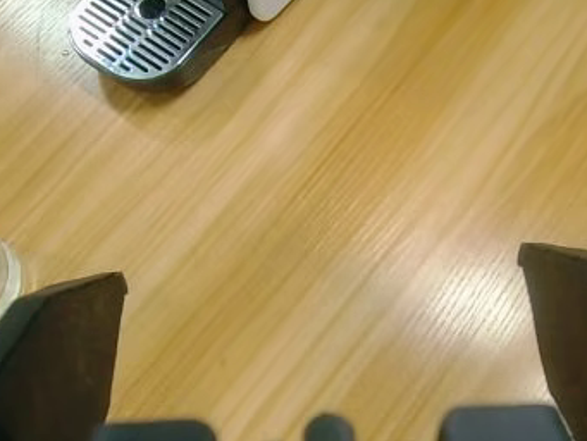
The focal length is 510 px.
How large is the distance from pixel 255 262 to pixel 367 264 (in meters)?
0.068

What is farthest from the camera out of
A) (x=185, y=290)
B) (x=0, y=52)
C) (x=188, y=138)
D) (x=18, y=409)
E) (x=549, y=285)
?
(x=0, y=52)

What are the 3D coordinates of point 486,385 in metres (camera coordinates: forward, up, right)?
(0.274, -0.092, 0.109)

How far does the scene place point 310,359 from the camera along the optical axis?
0.936ft

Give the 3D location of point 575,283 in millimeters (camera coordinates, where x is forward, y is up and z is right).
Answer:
(99, -12, 57)

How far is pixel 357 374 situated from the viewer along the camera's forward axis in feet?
0.920

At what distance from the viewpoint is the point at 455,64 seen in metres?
0.361

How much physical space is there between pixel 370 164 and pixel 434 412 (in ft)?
0.519

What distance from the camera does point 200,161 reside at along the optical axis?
0.341 metres

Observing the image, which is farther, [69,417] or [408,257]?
[408,257]

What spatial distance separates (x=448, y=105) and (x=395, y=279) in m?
0.125

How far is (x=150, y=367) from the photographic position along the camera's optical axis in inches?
11.35

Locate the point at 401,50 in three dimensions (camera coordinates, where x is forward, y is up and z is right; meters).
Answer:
(0.367, 0.112, 0.074)

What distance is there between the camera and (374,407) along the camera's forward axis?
27.2 centimetres

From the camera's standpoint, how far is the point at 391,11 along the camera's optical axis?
38.1cm

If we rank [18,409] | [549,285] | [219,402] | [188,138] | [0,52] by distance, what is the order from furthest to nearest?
[0,52]
[188,138]
[219,402]
[549,285]
[18,409]

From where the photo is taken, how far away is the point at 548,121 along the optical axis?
34.0cm

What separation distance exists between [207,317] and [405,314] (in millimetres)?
117

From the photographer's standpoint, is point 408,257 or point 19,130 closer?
point 408,257

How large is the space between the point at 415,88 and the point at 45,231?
25.3 cm

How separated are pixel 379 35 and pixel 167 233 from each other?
0.646 ft

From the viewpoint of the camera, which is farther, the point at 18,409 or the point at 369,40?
the point at 369,40

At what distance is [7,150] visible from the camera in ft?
1.149
